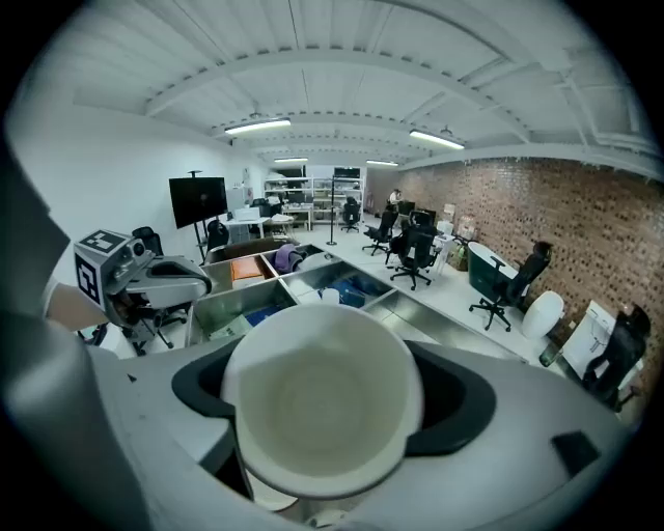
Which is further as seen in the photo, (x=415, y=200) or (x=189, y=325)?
(x=415, y=200)

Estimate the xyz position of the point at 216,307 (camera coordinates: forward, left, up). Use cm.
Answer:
(32.7, 27.0, -10.6)

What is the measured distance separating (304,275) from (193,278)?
12.47 inches

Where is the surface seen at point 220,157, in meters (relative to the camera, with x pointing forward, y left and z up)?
(2.784, 2.477, 2.475)

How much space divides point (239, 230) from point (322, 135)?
328.4 cm

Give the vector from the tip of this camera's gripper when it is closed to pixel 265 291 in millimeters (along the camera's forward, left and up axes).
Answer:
(291, 159, -22)

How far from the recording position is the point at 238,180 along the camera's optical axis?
3.589 meters

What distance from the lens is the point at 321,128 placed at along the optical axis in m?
2.967

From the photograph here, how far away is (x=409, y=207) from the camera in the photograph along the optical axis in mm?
4582

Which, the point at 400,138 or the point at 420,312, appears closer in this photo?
the point at 420,312

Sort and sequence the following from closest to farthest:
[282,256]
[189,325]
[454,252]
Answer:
[189,325], [282,256], [454,252]

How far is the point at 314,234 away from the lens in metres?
4.846

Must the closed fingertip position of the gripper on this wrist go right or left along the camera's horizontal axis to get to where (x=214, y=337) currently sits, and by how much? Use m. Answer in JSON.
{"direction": "left", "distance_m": 0.251}

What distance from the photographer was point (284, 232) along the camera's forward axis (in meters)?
4.898

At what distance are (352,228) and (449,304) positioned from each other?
150.82 inches

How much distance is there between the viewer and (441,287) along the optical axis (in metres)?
2.250

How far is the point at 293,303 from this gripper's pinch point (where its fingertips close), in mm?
250

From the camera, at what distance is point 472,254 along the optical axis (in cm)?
211.3

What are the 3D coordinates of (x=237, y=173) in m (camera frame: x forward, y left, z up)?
(3.510, 2.418, 2.415)

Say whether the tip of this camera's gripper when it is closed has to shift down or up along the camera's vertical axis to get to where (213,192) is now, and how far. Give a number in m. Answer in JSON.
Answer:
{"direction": "up", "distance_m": 1.326}

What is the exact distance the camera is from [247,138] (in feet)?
10.682

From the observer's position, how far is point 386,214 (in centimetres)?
291.7

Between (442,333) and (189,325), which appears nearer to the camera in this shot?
(189,325)

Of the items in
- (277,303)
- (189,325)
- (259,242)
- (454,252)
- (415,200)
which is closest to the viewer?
(189,325)

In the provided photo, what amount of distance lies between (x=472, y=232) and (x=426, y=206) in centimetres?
193.5

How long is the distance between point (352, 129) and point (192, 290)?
4.250 meters

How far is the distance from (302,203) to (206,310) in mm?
5507
